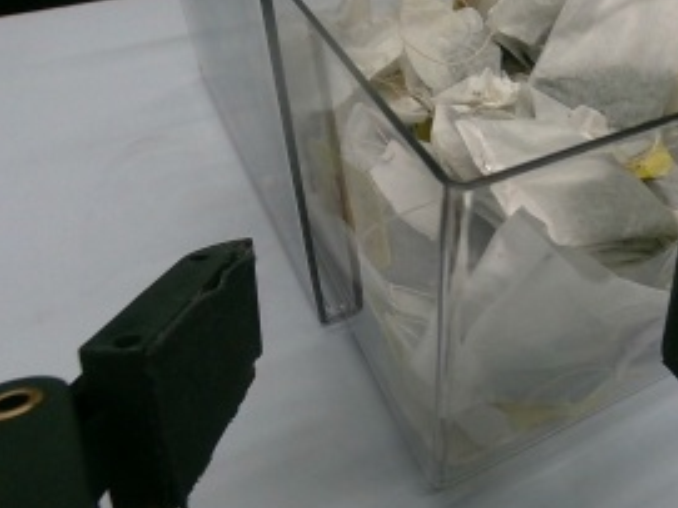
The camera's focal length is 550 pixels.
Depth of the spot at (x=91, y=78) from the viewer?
0.304 m
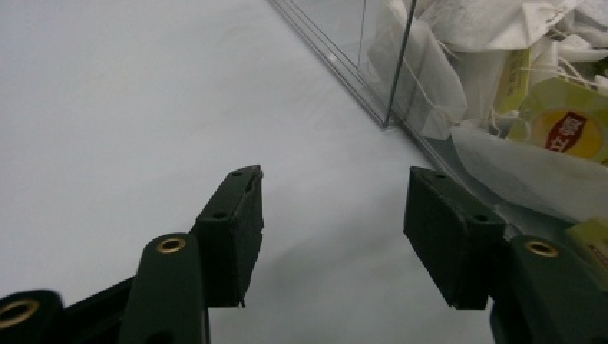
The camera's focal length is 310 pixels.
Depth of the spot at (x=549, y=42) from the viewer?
0.096 m
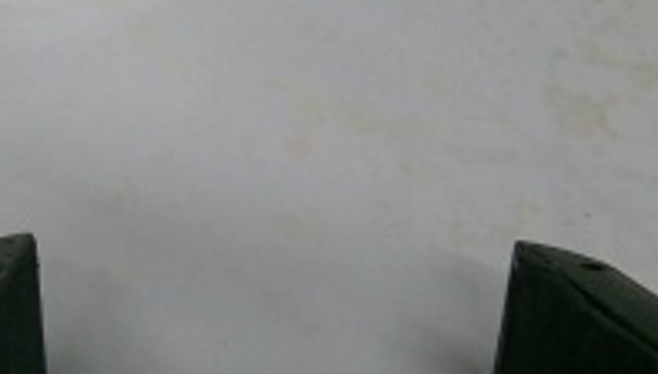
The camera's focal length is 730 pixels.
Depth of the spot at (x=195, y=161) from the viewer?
0.124 m
